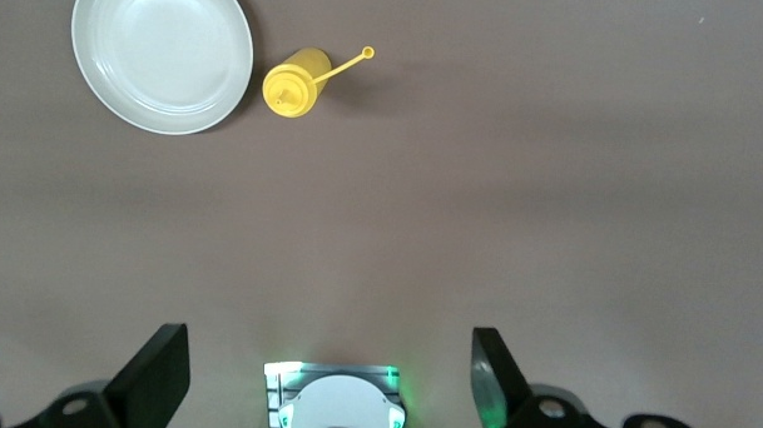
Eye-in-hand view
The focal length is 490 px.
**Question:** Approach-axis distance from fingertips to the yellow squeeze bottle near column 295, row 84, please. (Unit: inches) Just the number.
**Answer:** 10.1

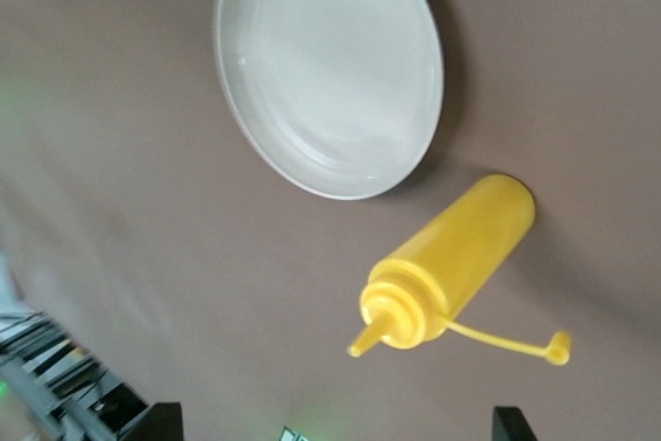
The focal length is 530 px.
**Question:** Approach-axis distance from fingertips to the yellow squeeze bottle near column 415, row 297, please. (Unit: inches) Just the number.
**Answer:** 3.1

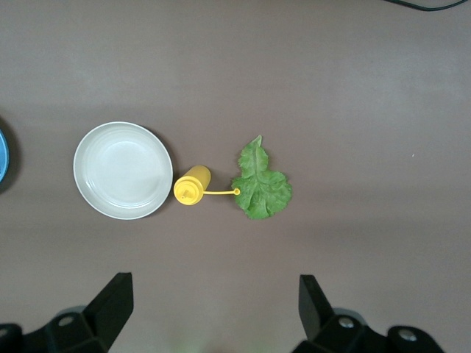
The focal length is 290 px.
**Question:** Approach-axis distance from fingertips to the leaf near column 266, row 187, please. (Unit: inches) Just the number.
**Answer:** 16.5

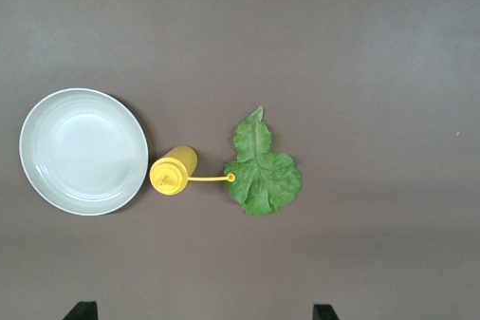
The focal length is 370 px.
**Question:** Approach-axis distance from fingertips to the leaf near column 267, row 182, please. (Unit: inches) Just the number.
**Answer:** 16.8

